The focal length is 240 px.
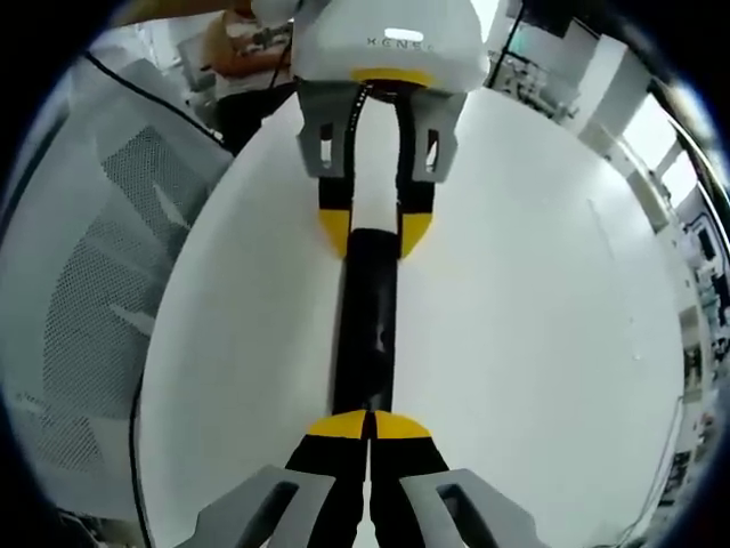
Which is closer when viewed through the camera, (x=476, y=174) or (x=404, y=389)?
(x=404, y=389)

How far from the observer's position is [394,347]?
155 millimetres

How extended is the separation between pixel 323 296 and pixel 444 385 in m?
0.110

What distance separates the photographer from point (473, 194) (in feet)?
0.762

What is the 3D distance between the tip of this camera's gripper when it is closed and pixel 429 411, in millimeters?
49

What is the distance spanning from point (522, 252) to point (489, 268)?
0.179 feet

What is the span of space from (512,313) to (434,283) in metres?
0.078

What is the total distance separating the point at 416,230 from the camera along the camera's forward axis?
0.515ft

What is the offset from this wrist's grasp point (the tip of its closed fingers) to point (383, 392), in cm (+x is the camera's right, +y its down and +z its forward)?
(-0.1, 0.6, 1.2)

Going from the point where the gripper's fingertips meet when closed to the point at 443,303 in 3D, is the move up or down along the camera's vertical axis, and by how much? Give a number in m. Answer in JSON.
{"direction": "up", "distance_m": 0.048}

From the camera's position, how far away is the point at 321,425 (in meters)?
0.084

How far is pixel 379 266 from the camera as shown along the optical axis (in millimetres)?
170

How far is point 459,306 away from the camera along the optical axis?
0.598 ft

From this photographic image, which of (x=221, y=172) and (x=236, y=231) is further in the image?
(x=221, y=172)

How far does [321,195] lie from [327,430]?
128 mm

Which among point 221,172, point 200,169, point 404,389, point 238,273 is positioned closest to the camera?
point 404,389

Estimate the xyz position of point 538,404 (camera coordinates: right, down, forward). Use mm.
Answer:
(150, 97, 155)

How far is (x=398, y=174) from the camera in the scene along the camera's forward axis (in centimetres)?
14.1

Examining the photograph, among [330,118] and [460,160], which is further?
[460,160]

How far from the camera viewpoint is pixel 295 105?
0.286 m

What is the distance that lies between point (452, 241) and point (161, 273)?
0.992ft

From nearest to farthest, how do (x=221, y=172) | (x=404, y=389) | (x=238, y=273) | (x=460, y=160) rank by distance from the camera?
1. (x=404, y=389)
2. (x=238, y=273)
3. (x=221, y=172)
4. (x=460, y=160)

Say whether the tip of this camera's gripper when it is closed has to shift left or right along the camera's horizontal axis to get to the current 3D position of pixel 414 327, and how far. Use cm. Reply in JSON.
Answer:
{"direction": "right", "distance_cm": 2.3}

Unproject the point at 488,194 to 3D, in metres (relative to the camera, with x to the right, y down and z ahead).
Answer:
(0.139, -0.113, 0.235)

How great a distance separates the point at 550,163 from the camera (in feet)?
0.986

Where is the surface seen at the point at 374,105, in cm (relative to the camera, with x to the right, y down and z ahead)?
(1.2, -29.5, 29.5)

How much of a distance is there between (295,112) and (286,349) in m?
0.337
